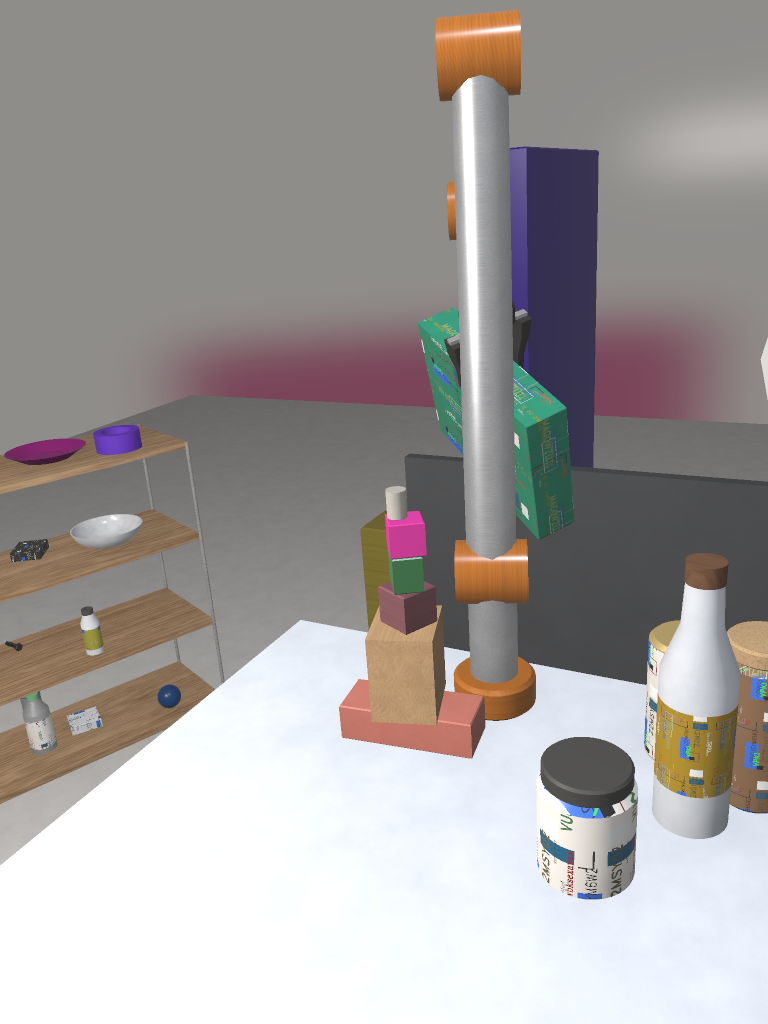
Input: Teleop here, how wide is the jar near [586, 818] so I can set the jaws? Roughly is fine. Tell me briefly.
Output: Best guess: 0.07 metres.
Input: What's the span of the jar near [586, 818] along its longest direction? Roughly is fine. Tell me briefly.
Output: Looks like 0.11 metres.
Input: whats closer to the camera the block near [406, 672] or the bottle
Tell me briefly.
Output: That's the bottle.
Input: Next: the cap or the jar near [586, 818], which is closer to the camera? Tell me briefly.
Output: The jar, by the look of it.
